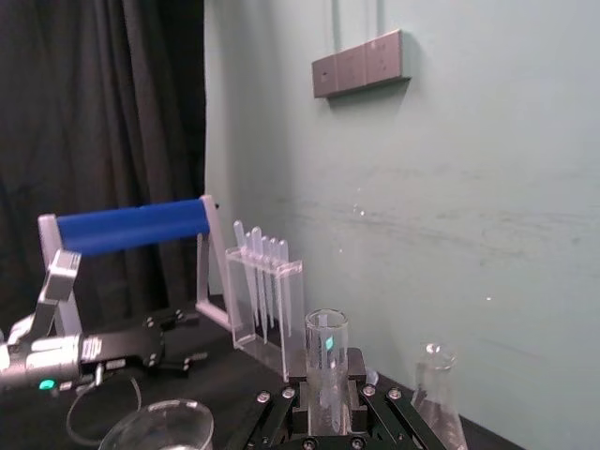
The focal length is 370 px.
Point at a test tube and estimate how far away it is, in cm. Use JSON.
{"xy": [334, 383], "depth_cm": 14.9}
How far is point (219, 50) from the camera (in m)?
1.343
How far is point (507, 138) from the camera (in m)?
0.638
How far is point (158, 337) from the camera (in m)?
0.499
